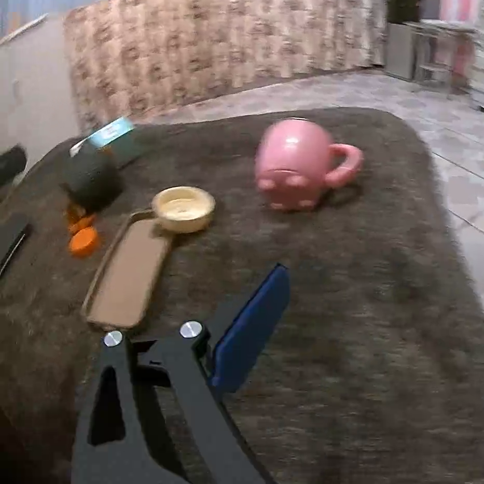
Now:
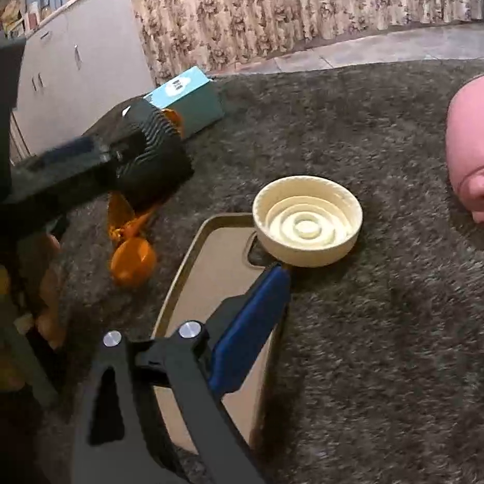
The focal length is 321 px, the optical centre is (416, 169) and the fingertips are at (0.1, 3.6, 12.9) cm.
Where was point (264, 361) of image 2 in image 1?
[154, 276]
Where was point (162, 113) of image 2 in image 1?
[101, 150]
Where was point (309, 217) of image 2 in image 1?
[184, 208]
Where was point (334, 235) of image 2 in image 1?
[195, 215]
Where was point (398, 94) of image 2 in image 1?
[252, 138]
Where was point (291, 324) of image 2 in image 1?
[170, 261]
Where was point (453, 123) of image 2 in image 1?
[260, 153]
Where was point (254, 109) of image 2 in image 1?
[160, 149]
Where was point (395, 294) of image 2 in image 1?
[221, 245]
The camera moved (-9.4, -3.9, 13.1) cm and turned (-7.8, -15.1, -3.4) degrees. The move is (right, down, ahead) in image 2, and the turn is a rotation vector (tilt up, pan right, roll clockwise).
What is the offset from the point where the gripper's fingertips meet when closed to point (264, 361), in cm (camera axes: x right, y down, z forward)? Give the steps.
Same point in image 1: (154, 276)
Lens distortion: noticeable, but triangulation still works here
Without the rotation = (154, 276) rotated by (7.8, 15.1, 3.4) degrees = (274, 206)
Parallax in y = 206 - 361 = -155 px
Pixels from centre = 206 - 169 = 37 px
Depth = (focal length × move down - pixels from centre × move ahead) / parallax = (321 × (-3.9) - 37 × 13.1) / (-155) = (-1251.9 - 484.7) / (-155) = -1736.6 / (-155) = 11.2 cm
Right of the camera ≈ -6.8 cm
Down from the camera ≈ 8.5 cm
Offset = (right, down, depth) - fingertips = (-6.8, 8.5, 11.2) - (0.1, 3.6, 12.9) = (-6.9, 4.9, -1.7) cm
Between the fingers? no
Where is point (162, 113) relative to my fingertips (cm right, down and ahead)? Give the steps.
Same point in image 1: (101, 150)
Lens distortion: too large to triangulate
Depth ≈ 19.9 cm
Right of the camera ≈ -21.0 cm
Down from the camera ≈ -4.6 cm
Offset = (right, down, depth) - fingertips = (-21.0, -4.6, 19.9) - (0.1, 3.6, 12.9) = (-21.1, -8.2, 7.0) cm
Between the fingers? no
